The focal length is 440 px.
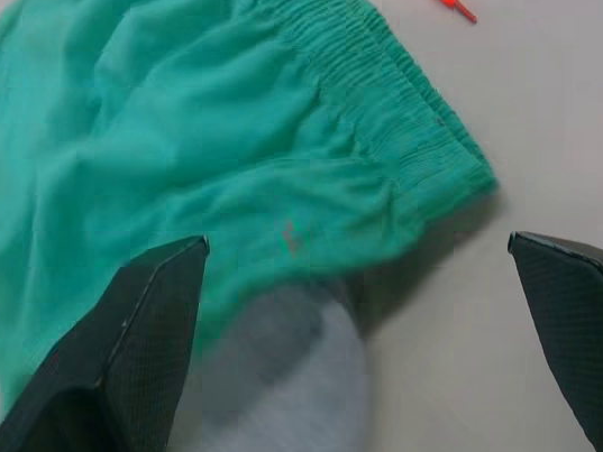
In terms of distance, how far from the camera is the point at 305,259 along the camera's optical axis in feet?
0.462

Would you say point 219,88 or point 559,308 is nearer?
point 559,308

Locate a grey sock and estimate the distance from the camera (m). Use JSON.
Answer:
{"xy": [271, 394], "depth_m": 0.154}

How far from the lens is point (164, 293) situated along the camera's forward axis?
74 millimetres

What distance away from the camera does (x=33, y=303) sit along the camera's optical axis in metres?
0.162

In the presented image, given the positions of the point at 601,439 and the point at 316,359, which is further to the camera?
the point at 316,359

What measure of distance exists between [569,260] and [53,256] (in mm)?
163

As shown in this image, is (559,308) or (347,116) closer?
(559,308)

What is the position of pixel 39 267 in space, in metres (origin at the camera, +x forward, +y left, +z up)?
(0.160, 0.095, -0.015)

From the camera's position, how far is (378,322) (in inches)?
6.12

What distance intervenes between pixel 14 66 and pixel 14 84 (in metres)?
0.014

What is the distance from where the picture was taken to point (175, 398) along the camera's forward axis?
7.8cm

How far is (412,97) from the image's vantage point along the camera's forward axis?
146 mm

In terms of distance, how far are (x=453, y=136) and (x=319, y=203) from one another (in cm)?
4.8

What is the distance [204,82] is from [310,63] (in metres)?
0.043

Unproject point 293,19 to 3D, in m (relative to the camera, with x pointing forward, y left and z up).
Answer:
(0.168, 0.003, 0.080)

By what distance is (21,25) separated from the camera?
10.28 inches

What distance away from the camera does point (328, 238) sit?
14.1 centimetres
